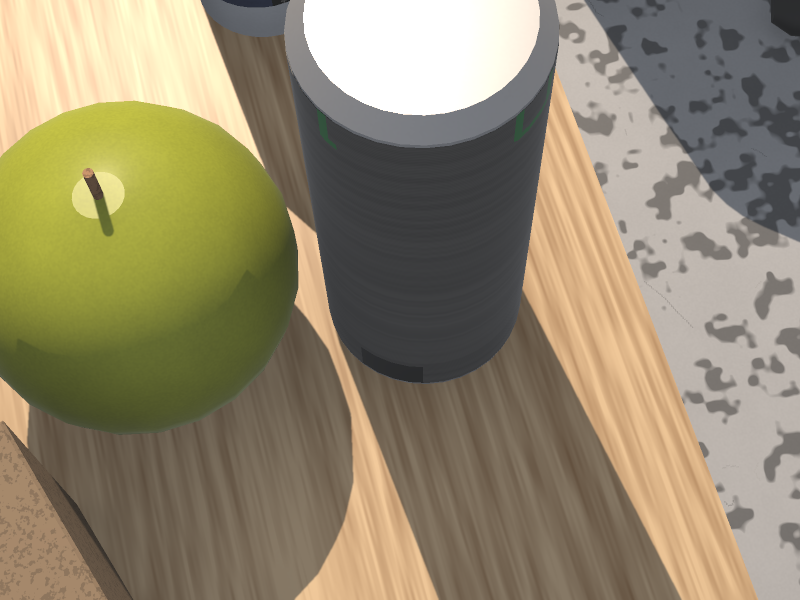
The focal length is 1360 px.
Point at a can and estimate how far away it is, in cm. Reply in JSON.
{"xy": [422, 169], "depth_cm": 25.9}
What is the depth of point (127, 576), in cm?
35.1
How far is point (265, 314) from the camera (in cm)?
32.6
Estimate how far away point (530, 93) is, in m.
0.255
